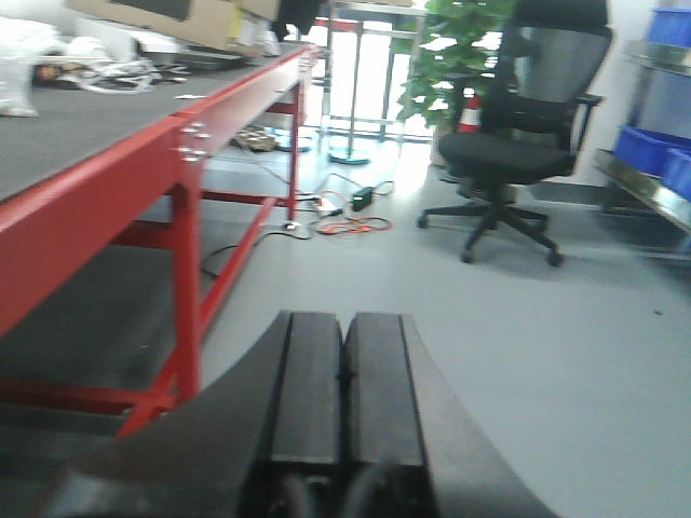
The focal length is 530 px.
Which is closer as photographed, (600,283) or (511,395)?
(511,395)

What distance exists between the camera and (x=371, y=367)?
0.319 feet

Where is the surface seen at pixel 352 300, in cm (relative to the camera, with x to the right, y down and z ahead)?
(5.8, 23.9, 186.9)

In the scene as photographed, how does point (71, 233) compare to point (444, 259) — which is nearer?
point (71, 233)

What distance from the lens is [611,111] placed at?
107.33 inches

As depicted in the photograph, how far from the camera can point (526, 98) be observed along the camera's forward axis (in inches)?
94.22

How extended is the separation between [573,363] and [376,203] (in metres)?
1.350

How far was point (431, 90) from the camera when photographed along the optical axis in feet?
10.592

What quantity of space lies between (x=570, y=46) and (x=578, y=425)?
5.312ft

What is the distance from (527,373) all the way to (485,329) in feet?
0.745

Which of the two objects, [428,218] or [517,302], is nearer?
[517,302]

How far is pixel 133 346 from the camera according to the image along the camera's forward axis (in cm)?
153.1

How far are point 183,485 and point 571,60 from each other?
2.584 metres

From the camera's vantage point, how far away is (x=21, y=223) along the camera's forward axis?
455 millimetres

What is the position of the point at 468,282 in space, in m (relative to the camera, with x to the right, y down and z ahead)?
(0.507, 0.190, 2.052)

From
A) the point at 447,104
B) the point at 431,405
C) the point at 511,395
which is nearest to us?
the point at 431,405

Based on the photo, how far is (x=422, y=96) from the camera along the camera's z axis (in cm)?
330.2

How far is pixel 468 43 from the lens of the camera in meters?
3.023

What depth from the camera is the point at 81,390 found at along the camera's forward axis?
123.6cm

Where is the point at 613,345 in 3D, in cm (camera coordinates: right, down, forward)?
(90.1, 36.9, 174.5)

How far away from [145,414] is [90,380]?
31.8 centimetres

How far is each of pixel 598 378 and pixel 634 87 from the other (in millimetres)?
1730

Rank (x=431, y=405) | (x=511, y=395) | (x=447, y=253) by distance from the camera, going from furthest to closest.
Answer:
(x=447, y=253), (x=511, y=395), (x=431, y=405)
